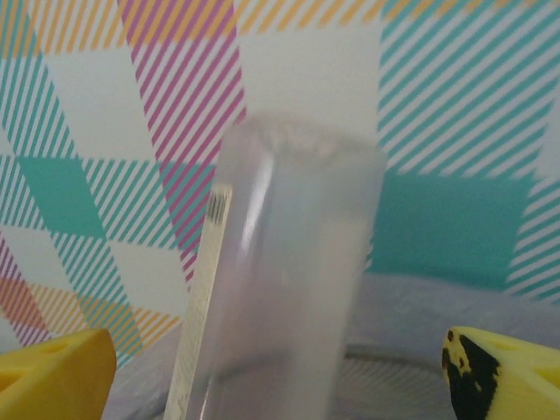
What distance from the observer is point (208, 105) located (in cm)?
25.2

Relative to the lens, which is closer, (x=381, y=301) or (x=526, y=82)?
(x=526, y=82)

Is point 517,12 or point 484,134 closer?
point 517,12

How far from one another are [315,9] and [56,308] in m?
0.472

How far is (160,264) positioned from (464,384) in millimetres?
308

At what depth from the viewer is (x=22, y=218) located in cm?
39.4

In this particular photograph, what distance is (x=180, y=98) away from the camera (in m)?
0.257

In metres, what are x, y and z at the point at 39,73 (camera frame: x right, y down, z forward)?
(-0.200, -0.114, 0.291)

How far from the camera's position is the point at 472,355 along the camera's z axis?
3.18 inches

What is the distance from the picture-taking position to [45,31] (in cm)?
27.0

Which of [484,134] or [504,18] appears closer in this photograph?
[504,18]

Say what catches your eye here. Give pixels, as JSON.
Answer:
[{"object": "clear bottle", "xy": [286, 284]}]

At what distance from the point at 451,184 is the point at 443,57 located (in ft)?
0.243

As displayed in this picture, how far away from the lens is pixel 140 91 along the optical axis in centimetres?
26.6

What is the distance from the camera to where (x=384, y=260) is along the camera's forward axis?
26.0 centimetres

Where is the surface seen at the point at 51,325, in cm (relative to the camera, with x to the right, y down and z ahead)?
(-31.7, 16.0, 48.3)

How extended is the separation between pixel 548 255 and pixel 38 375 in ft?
0.856

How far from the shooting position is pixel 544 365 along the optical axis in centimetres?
7.0
